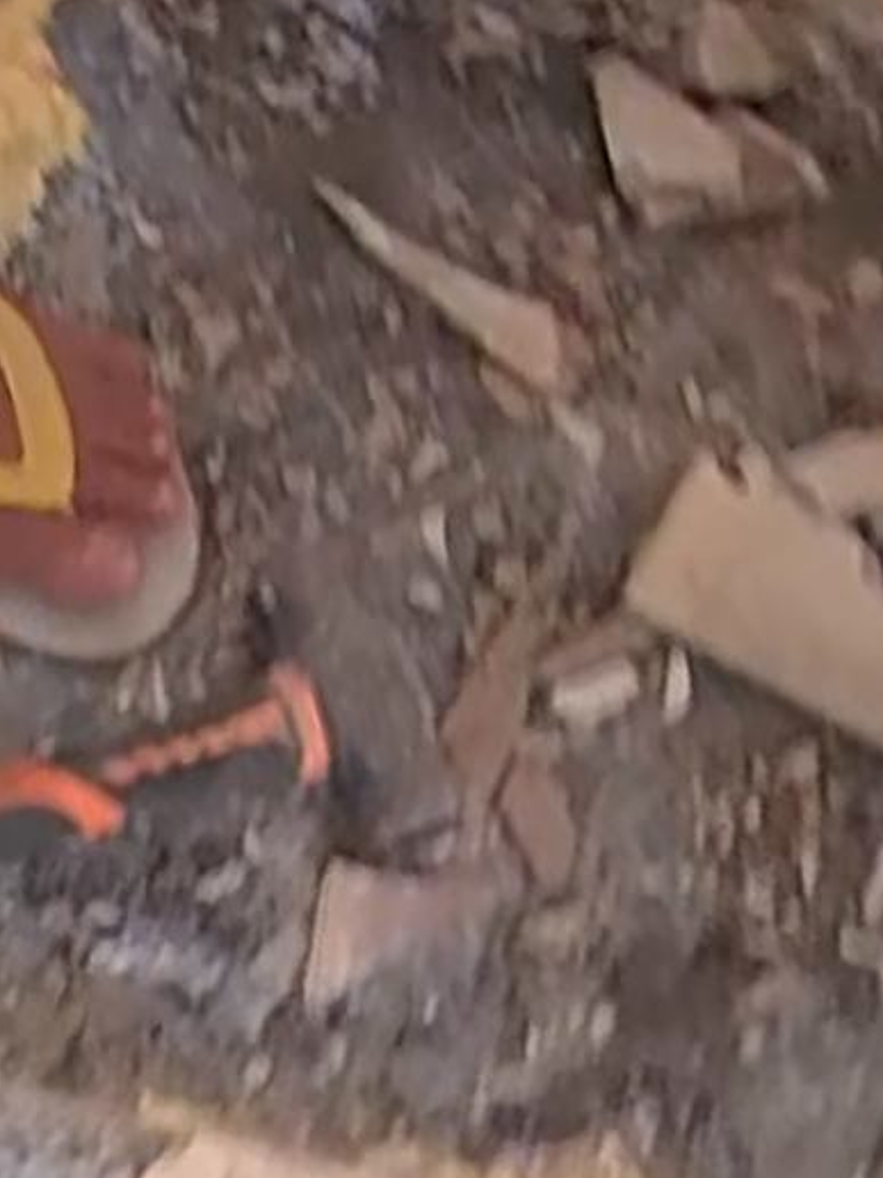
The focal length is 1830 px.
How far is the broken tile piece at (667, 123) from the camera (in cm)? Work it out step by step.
Edge pixels: (605, 146), (738, 146)
Actual size ~ 5.0 cm
Size in pixels = 738 - 605 = 133 px
Depth = focal length * actual size / size in pixels = 1830 * 5.0 / 133 = 68.8 cm
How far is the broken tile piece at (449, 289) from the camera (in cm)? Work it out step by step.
Edge pixels: (314, 178), (564, 368)
Actual size ~ 11.7 cm
Size in pixels = sqrt((564 - 314)**2 + (368 - 178)**2) = 314 px
Depth = focal length * actual size / size in pixels = 1830 * 11.7 / 314 = 68.2 cm
